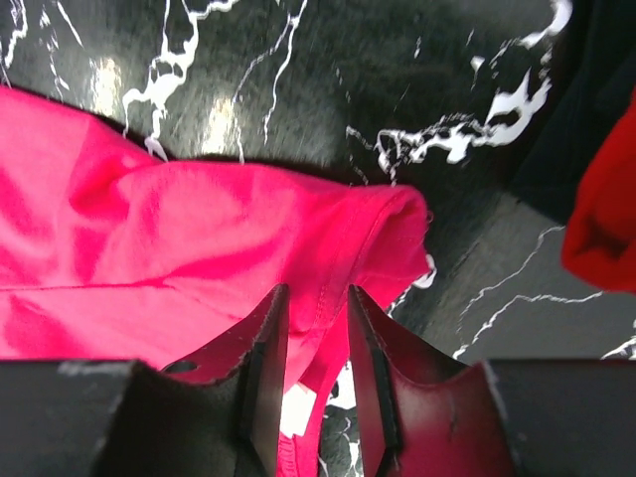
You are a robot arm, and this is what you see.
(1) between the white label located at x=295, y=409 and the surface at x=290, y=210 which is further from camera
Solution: the white label located at x=295, y=409
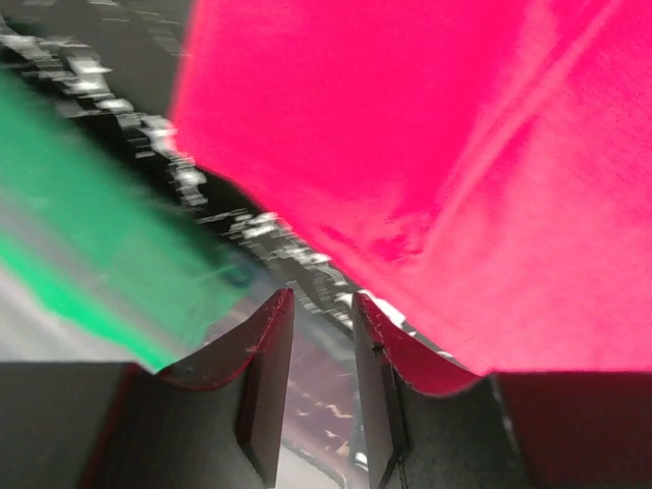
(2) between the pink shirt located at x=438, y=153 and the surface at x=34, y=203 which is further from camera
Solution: the surface at x=34, y=203
